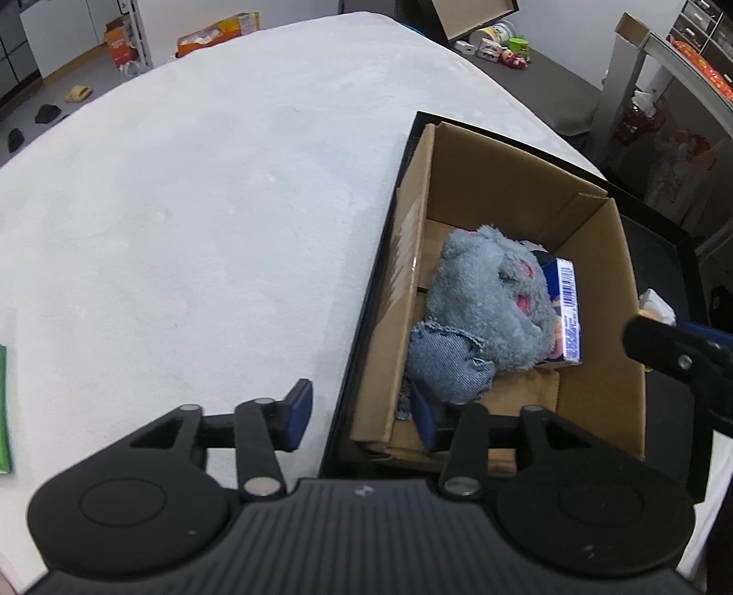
Taking depth into account, what's the distance between the open cardboard box located at (591, 219) and pixel (444, 375)? Measure in cm. Answer in JSON.
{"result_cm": 17.2}
Find the grey plush toy and give the pixel. Answer in JSON.
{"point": [490, 298]}
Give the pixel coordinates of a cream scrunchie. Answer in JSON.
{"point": null}
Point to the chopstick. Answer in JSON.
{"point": null}
